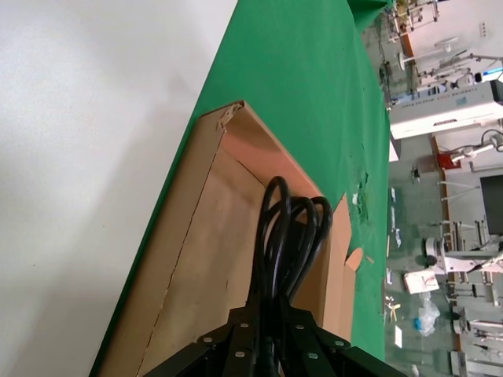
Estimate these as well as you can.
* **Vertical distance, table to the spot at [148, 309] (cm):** 3.1
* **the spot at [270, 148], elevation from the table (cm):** 3.8
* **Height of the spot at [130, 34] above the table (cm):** 0.0
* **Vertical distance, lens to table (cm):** 18.1
